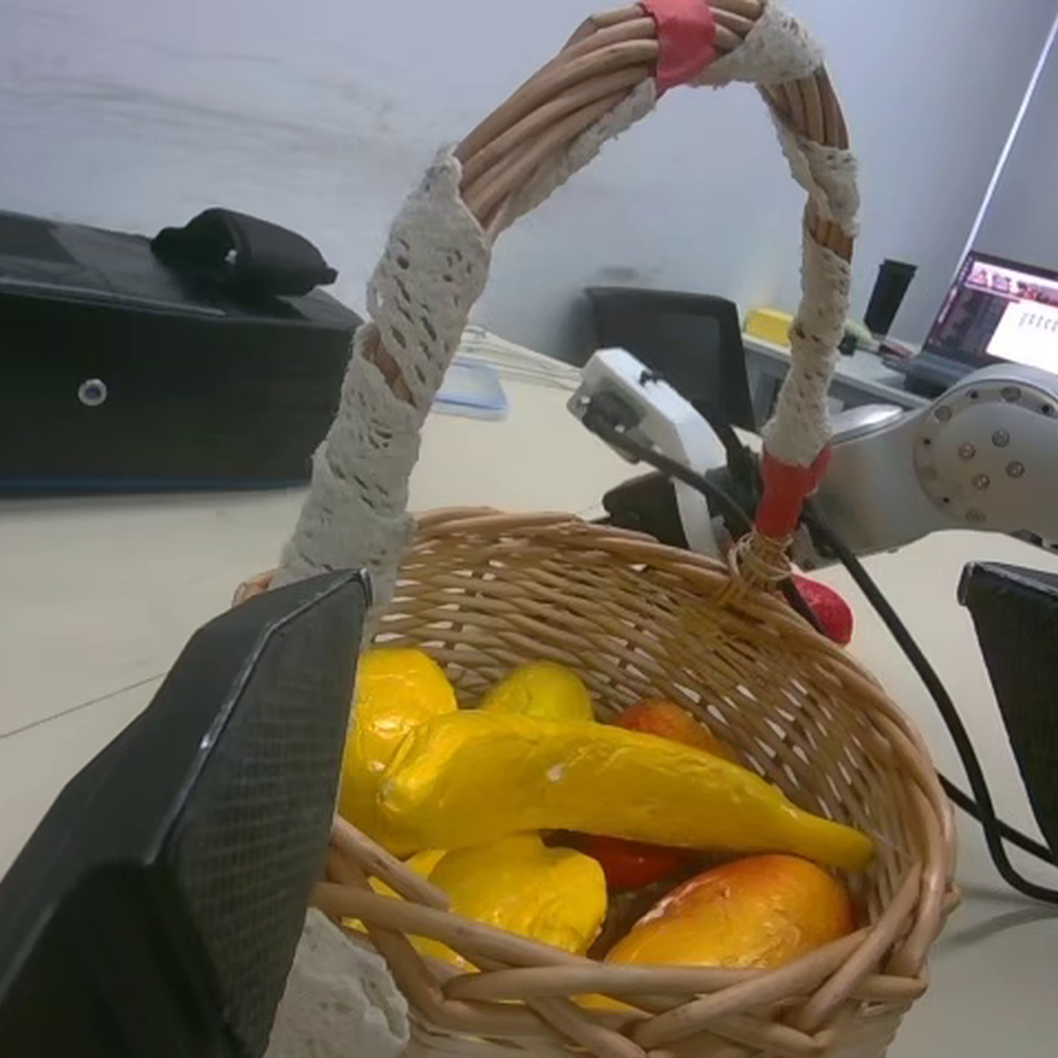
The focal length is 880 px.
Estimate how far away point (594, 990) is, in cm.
13.4
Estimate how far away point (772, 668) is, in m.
0.28
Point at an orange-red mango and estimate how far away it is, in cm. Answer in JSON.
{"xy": [735, 907], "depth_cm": 21.2}
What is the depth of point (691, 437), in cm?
31.7
